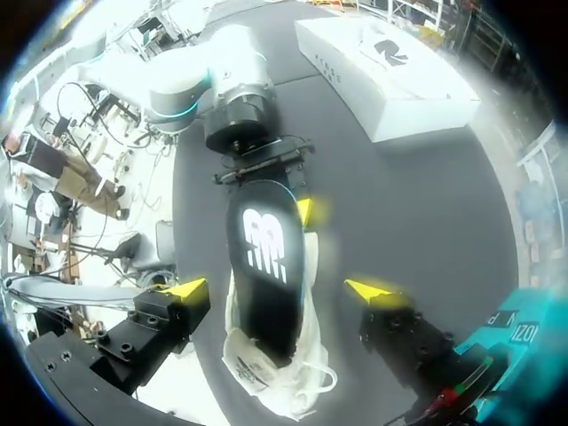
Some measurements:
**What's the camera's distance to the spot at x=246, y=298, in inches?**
5.9 in

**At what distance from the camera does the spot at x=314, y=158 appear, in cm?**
28.0 cm

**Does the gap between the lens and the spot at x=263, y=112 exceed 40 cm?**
No

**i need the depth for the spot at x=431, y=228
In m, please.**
0.212 m

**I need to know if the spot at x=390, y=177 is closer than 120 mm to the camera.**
No

